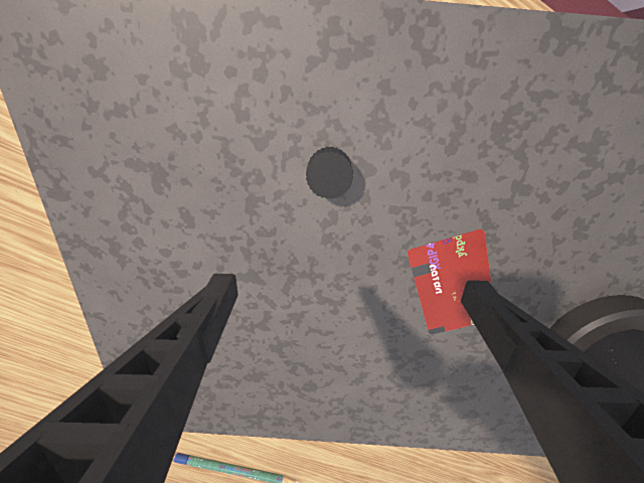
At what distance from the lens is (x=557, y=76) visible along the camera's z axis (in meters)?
0.169

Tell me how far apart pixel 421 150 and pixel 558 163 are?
8.7 cm

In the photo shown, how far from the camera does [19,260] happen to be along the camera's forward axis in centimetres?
23.4

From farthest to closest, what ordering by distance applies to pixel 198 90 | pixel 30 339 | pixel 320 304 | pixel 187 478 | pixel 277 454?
pixel 187 478 → pixel 277 454 → pixel 30 339 → pixel 320 304 → pixel 198 90

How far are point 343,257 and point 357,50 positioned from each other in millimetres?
129

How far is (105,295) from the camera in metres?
0.247

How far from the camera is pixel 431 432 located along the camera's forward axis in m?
0.320

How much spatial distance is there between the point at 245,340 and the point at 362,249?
0.133m

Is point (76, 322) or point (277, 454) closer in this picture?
point (76, 322)

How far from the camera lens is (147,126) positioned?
7.33 inches

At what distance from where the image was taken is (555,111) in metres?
0.177

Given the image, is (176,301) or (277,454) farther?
(277,454)

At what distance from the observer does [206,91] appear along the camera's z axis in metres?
0.176

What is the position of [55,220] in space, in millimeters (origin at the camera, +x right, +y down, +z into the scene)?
(-189, -15, 217)

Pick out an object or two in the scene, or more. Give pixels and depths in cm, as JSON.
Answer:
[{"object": "pen", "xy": [230, 469], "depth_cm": 35.1}, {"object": "card", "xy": [448, 278], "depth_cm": 23.0}, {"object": "cap", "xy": [329, 173], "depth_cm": 18.0}]

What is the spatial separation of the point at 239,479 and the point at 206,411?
0.134 metres

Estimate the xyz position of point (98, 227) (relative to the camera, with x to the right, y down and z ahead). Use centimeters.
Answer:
(-16.0, -1.0, 21.9)

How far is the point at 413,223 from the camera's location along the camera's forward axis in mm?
212
